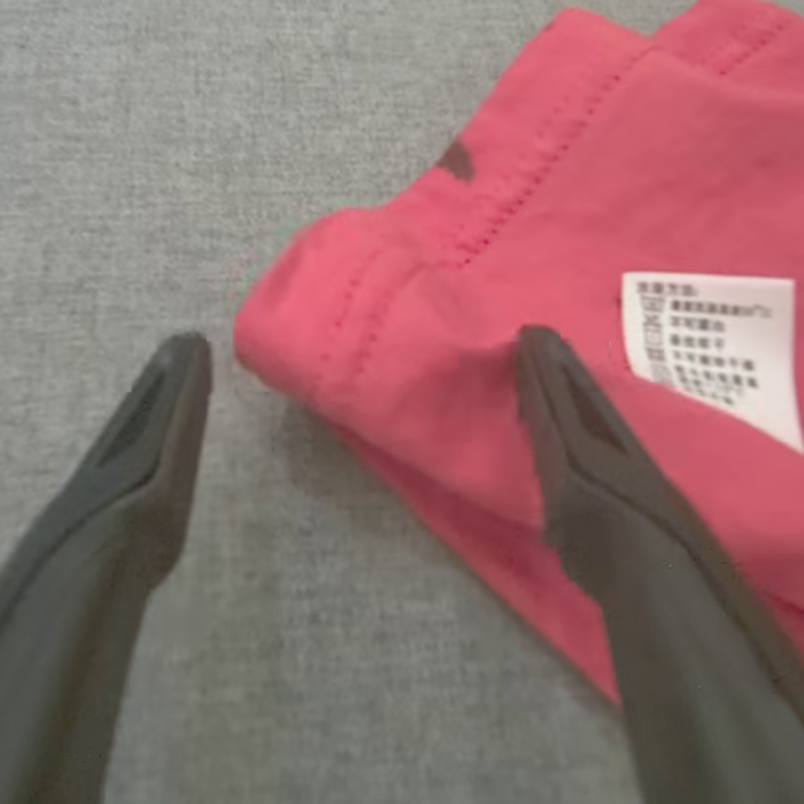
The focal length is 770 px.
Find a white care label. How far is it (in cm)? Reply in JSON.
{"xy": [706, 321], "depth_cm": 12.3}
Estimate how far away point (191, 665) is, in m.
0.102
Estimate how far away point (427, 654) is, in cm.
10.6
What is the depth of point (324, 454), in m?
0.117
